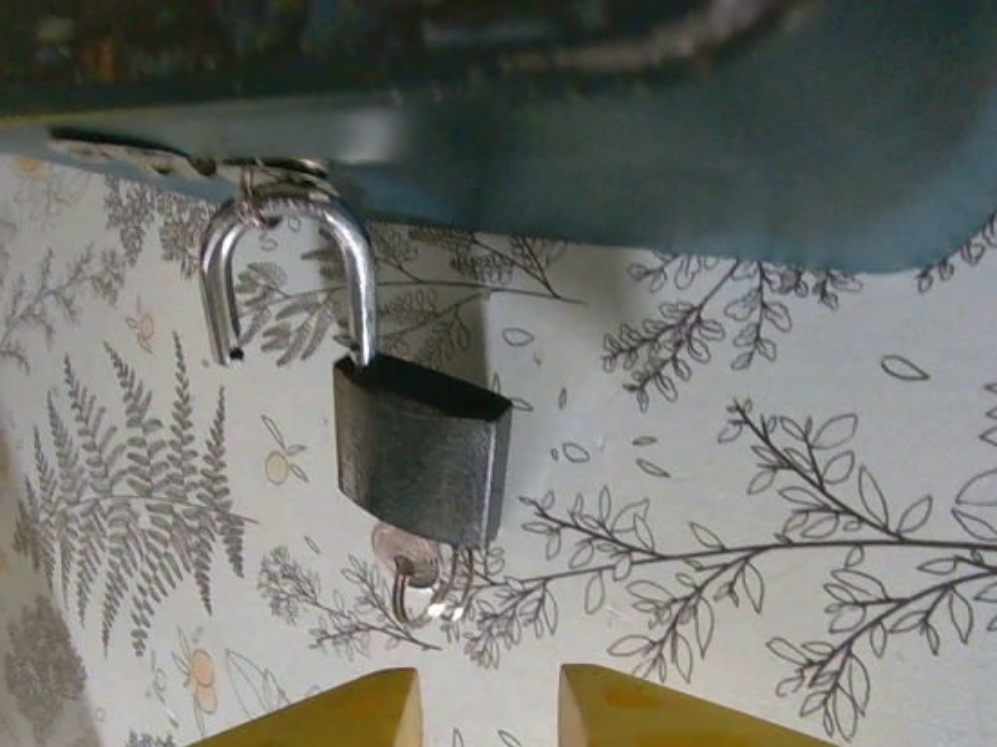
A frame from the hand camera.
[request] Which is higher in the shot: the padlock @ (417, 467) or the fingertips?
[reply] the padlock @ (417, 467)
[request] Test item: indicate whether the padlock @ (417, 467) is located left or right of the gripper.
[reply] left
